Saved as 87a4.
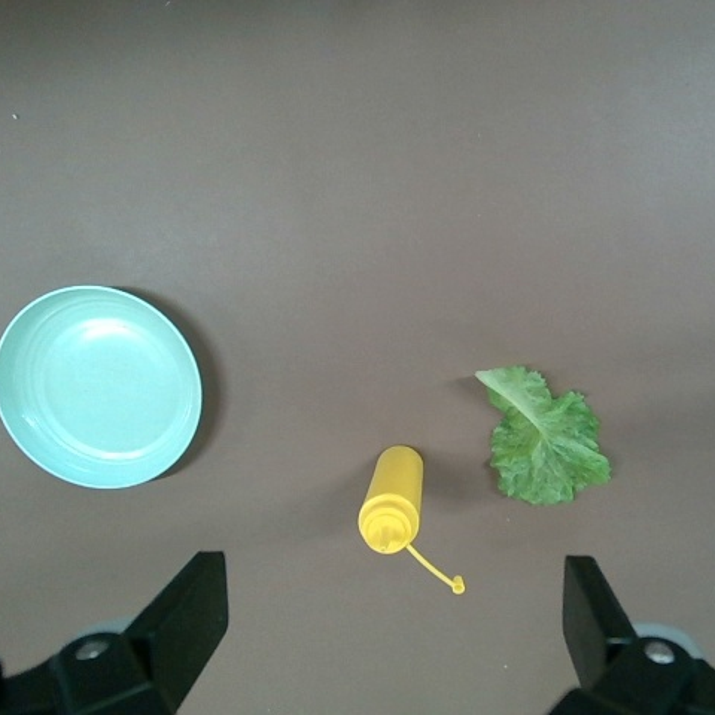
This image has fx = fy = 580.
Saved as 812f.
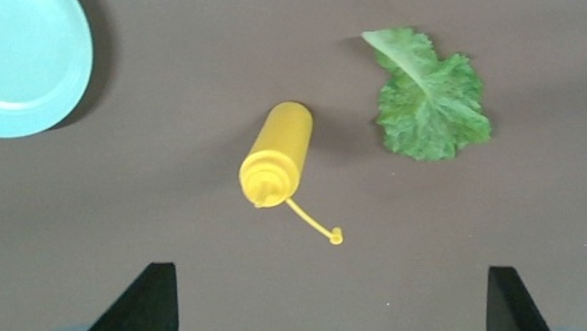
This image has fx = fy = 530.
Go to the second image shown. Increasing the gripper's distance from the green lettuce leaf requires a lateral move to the left.
